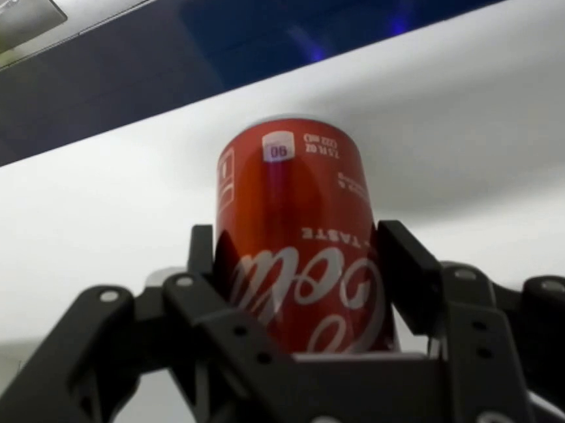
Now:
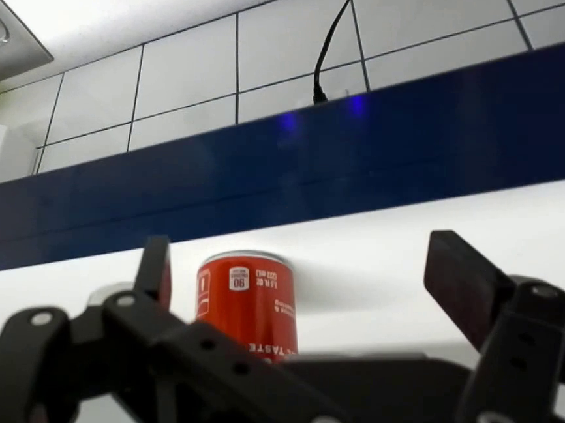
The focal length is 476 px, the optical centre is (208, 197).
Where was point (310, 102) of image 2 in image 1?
hidden
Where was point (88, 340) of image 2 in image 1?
on the gripper
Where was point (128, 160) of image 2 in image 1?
[121, 26]
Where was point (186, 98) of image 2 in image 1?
hidden
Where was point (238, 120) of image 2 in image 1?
hidden
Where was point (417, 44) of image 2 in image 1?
out of view
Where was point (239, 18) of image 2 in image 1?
out of view
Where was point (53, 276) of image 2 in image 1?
[27, 188]
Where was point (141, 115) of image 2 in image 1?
hidden
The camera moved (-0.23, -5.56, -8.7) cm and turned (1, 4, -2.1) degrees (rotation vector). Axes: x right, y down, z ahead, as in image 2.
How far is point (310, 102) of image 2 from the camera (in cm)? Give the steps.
Match in image 1: hidden, so can't triangulate
Depth ≈ 72.1 cm
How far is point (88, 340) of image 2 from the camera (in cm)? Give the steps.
Match in image 1: it moves with the camera, so can't triangulate
Depth ≈ 10.7 cm
